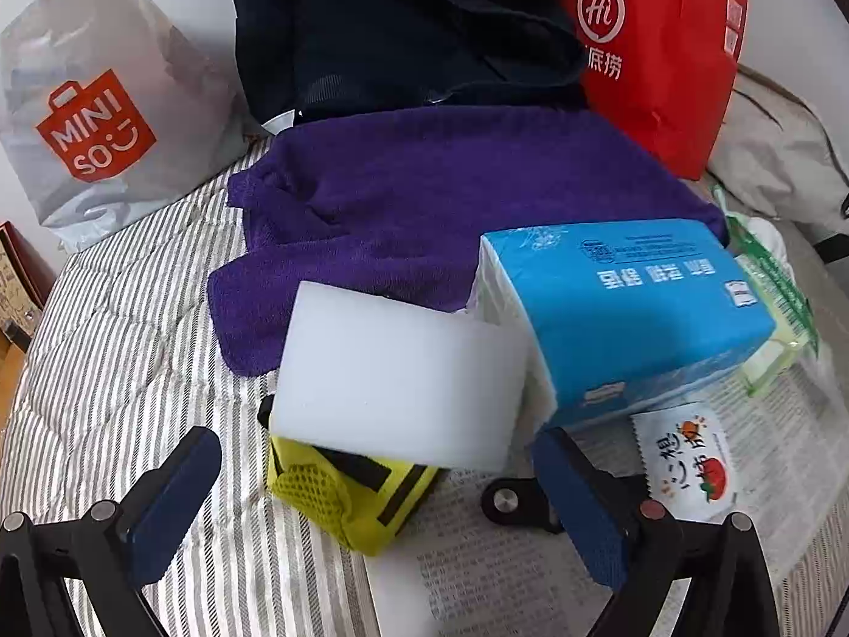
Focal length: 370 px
### depth relative to the camera, the white foam block at pixel (379, 376) vs the purple towel at pixel (382, 203): farther or closer?
Closer.

### For reaching the purple towel at pixel (382, 203), does the white foam block at pixel (379, 376) go up or down in the picture?
Up.

### Is a finger opening of 3 cm wide enough for the white foam block at pixel (379, 376)? Reply YES or NO.
NO.

